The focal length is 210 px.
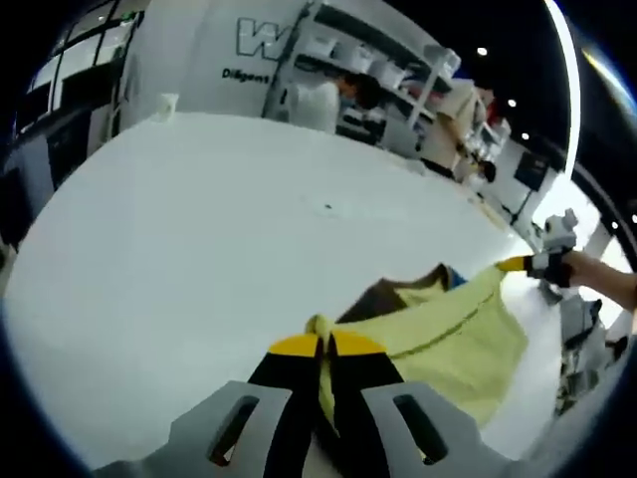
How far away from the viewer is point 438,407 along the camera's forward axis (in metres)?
0.05
